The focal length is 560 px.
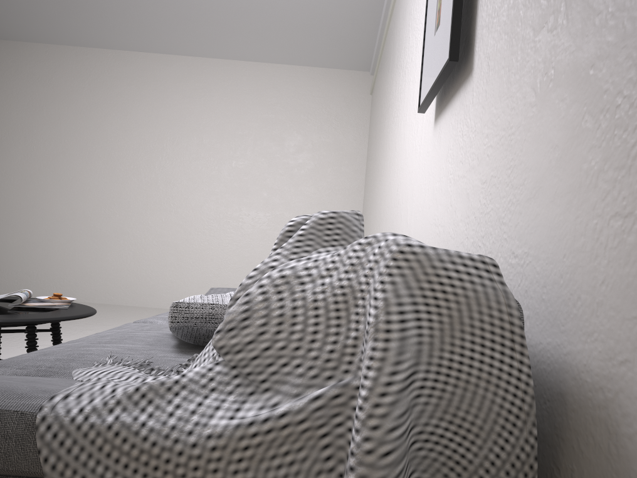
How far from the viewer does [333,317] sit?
0.82 metres

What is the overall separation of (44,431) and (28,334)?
5.19 feet

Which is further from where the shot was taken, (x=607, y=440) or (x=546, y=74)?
(x=546, y=74)

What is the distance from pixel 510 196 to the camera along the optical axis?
1.16 meters

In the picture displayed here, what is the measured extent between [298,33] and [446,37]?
15.5 ft

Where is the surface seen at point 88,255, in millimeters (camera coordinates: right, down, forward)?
(-2872, 208, 7065)

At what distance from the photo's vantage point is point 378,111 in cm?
557

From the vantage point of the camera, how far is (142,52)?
7.16 m

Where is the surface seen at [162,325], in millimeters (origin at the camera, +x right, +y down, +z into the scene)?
(-577, 321, 2074)

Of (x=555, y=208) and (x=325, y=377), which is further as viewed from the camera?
(x=555, y=208)

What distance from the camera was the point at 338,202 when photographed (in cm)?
703

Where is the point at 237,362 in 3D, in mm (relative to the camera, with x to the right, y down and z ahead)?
(-124, 189, 855)

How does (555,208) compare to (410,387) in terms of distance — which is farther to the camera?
(555,208)

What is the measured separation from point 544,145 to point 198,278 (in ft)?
20.9

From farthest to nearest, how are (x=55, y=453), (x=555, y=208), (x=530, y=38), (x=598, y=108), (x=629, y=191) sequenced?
(x=530, y=38), (x=555, y=208), (x=598, y=108), (x=55, y=453), (x=629, y=191)

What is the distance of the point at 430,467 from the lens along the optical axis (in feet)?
2.50

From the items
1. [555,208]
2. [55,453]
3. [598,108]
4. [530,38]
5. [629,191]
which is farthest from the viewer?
[530,38]

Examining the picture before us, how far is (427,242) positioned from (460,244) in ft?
1.76

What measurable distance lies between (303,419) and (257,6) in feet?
18.0

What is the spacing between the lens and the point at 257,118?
7.10m

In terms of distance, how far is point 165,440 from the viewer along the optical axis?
735mm

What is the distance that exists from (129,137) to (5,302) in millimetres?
4968

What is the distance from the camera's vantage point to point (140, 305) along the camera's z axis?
7.03 metres
